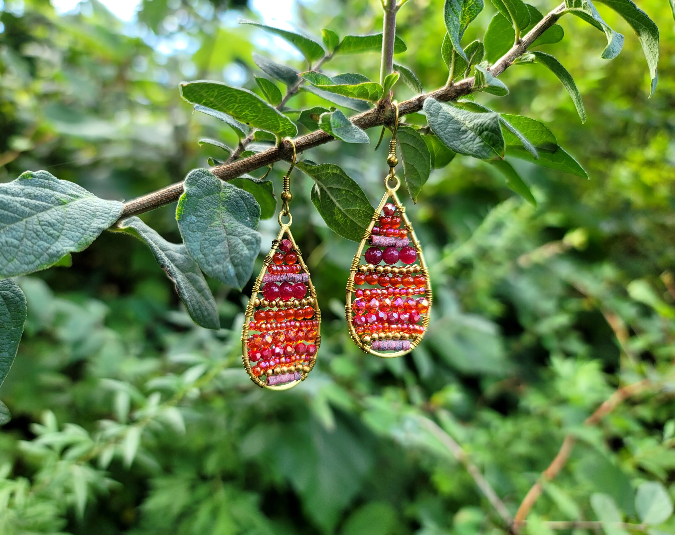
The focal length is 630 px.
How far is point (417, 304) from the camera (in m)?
0.188
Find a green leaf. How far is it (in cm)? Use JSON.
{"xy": [219, 227], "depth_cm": 14.2}
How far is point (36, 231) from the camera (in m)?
0.134
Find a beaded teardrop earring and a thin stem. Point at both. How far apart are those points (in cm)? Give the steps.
Beaded teardrop earring: at (391, 280), depth ≈ 18.8 cm
Thin stem: at (360, 121), depth ≈ 16.8 cm
Difference across the image ≈ 4.4 cm
Depth difference = 18.8 - 16.8 = 2.0 cm
Distance = sqrt(difference across the image^2 + depth difference^2) = sqrt(4.4^2 + 2.0^2) = 4.8 cm
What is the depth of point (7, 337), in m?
0.148
